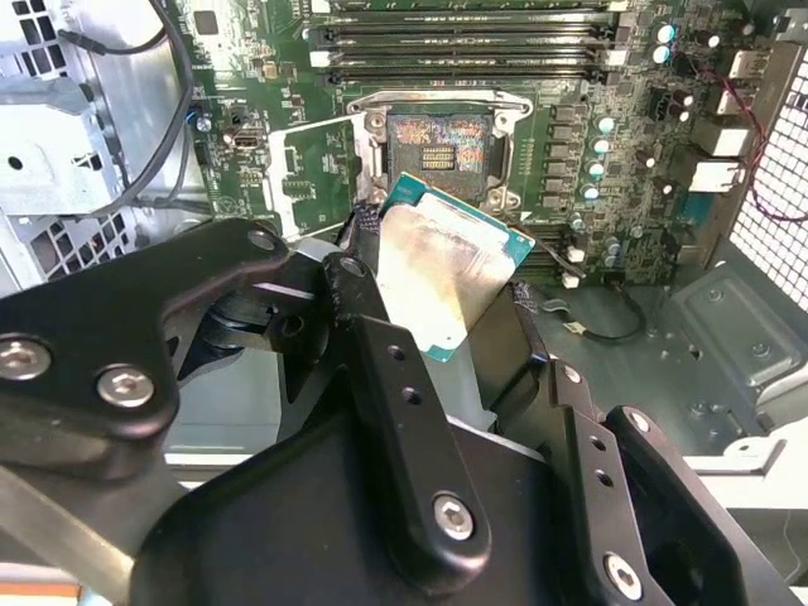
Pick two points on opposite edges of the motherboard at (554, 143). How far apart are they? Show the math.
Actual size ~ 30.2 cm
Endpoints: (195, 143), (749, 143)
Size in pixels = 749 - 195 = 554 px
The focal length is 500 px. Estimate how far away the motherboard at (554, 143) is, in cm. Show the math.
Depth = focal length * actual size / size in pixels = 500 * 30.2 / 554 = 27.3 cm
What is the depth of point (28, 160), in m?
0.21
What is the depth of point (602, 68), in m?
0.26
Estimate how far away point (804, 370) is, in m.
0.21
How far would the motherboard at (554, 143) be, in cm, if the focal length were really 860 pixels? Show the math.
Depth = focal length * actual size / size in pixels = 860 * 30.2 / 554 = 46.9 cm
